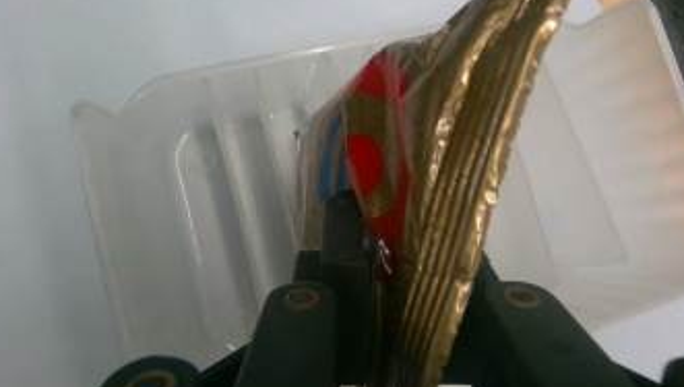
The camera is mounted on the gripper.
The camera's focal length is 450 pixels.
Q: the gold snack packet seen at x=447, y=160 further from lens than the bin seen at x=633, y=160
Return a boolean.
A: false
